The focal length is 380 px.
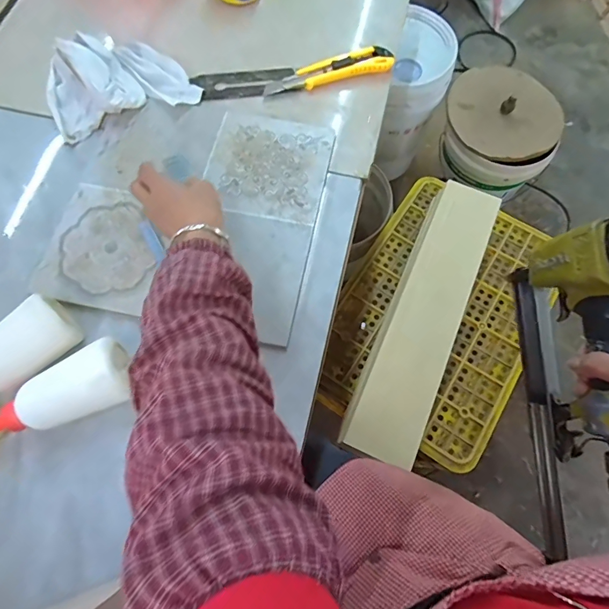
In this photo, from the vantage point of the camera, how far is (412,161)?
142.5cm

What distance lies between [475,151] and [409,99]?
222 millimetres

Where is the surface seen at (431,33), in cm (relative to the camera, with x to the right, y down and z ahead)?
(33.7, -71.9, 101.7)

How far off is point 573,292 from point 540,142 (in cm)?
89.0

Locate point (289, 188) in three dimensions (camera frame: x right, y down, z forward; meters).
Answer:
(-0.018, -0.144, 0.475)

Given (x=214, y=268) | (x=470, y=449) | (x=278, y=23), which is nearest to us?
(x=214, y=268)

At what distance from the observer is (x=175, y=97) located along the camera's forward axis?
0.520 m

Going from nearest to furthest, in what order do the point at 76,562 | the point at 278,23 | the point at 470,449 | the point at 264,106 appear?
the point at 76,562 < the point at 264,106 < the point at 278,23 < the point at 470,449

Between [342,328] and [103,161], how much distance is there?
531mm

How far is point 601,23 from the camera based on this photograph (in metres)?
1.530

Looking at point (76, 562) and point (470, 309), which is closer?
point (76, 562)

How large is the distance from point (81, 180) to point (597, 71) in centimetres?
189.2

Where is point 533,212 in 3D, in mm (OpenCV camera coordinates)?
(768, -307, 1285)

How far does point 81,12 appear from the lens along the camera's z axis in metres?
0.635

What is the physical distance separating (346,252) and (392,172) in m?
0.917

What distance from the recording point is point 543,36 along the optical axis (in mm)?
1566

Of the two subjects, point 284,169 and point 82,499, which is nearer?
point 82,499

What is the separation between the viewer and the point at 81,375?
0.351 metres

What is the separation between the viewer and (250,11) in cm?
60.7

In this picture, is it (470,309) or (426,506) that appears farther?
(470,309)

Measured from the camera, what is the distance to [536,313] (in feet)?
1.466

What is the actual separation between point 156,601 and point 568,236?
405 mm

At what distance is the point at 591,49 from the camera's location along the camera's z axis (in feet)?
4.986
